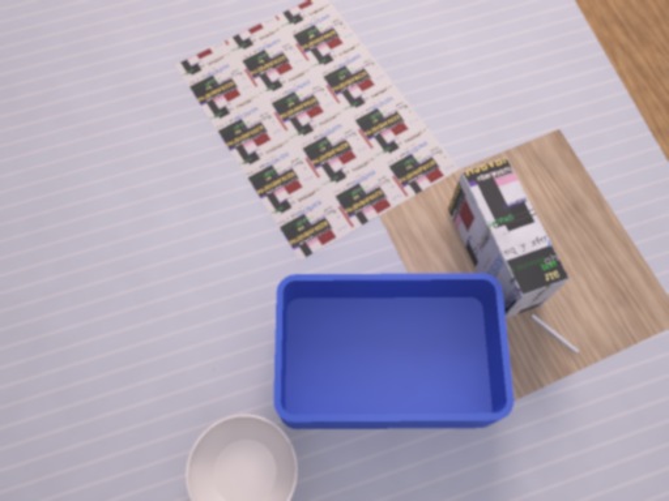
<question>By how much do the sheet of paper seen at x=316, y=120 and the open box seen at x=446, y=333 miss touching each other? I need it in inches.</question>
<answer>1.5</answer>
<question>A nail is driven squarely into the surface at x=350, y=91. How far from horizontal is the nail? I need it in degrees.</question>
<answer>90</answer>
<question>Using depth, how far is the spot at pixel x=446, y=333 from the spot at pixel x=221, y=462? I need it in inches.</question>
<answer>10.0</answer>
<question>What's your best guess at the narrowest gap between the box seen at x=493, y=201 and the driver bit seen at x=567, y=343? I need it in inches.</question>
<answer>0.2</answer>
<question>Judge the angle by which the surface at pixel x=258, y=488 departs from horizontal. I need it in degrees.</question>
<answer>0</answer>
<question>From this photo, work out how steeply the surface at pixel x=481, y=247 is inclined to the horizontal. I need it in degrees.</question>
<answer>90</answer>
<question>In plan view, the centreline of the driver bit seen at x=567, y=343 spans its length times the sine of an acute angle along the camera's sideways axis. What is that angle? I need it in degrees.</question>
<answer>48</answer>
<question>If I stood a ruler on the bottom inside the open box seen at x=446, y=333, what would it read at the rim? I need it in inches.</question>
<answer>2.3</answer>
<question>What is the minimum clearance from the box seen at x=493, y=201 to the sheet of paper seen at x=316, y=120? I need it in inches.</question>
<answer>1.3</answer>
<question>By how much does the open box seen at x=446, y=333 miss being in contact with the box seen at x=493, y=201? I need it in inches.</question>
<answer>0.2</answer>
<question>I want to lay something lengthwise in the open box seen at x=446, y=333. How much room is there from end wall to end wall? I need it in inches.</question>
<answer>8.0</answer>
